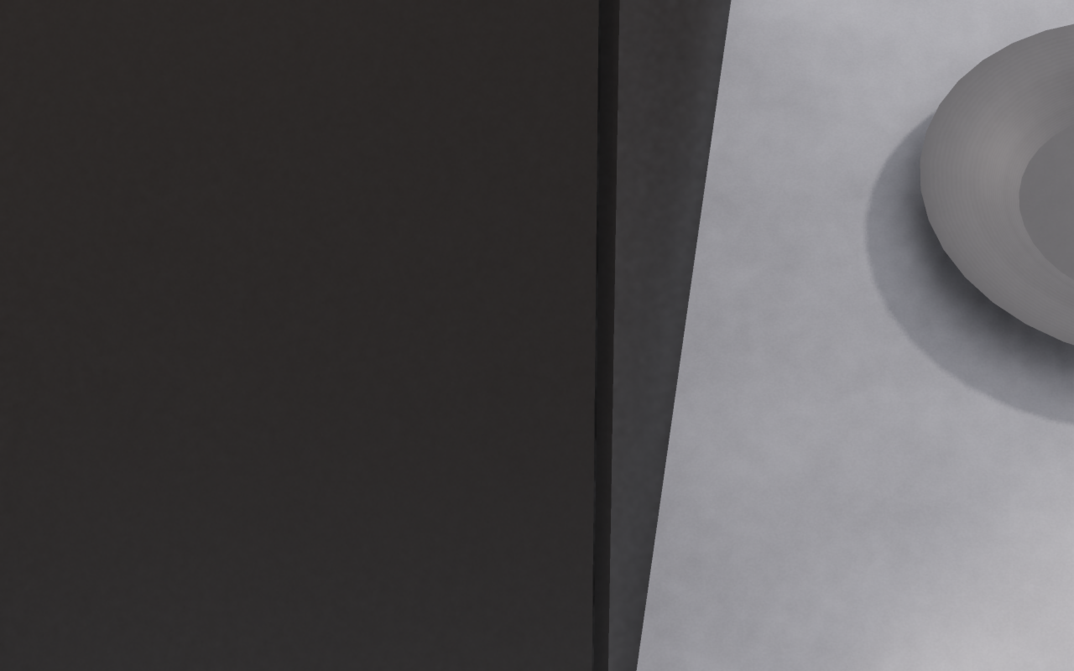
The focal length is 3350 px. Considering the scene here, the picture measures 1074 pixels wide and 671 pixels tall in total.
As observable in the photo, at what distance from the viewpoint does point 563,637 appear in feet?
2.594

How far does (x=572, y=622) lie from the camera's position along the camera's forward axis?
785mm

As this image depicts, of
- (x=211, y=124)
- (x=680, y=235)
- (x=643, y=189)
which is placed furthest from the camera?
(x=680, y=235)

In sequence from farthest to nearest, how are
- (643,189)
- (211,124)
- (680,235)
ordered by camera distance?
(680,235), (643,189), (211,124)

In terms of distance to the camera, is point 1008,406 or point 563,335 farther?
point 1008,406

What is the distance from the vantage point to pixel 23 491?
0.775 meters

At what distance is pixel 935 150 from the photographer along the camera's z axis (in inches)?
40.98

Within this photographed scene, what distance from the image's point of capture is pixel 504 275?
0.692m

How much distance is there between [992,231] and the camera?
1024mm

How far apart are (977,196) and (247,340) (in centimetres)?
37.2

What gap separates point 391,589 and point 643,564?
0.483 feet

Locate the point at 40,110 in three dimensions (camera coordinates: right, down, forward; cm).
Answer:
(-10.0, -4.5, 67.3)

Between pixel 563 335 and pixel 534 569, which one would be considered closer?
pixel 563 335

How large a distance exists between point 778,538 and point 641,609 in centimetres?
5.7

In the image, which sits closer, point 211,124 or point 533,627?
point 211,124

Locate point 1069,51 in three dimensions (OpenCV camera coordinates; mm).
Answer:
(170, -91, 1070)

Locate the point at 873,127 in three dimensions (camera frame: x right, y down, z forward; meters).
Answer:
(0.107, -0.066, 1.067)

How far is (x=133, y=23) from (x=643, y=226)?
0.164 meters

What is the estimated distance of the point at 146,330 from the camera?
723 mm

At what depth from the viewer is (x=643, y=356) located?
81.8 cm

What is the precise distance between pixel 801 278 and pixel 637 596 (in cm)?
16.3

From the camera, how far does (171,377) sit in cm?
73.4

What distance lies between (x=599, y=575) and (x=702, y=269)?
0.874 feet
